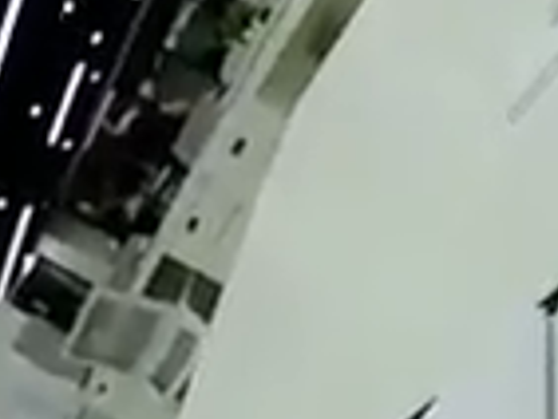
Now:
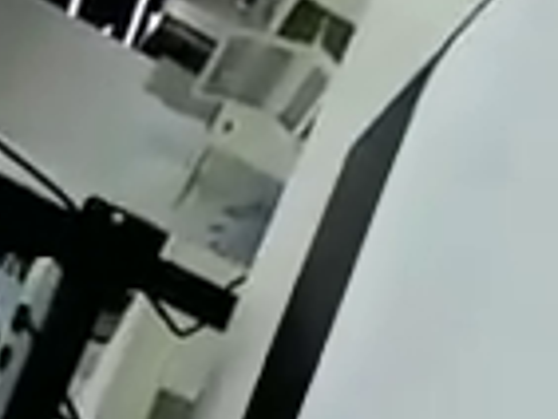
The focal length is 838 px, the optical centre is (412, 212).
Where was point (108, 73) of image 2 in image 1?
out of view
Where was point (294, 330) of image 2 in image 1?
out of view
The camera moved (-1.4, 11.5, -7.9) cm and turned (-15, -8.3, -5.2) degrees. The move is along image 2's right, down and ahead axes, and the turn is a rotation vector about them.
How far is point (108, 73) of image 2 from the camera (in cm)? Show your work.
Match in image 1: out of view, so can't triangulate
Estimated depth ≈ 448.3 cm
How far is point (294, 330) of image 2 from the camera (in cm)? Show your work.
Match in image 1: out of view, so can't triangulate
Estimated depth ≈ 38.7 cm
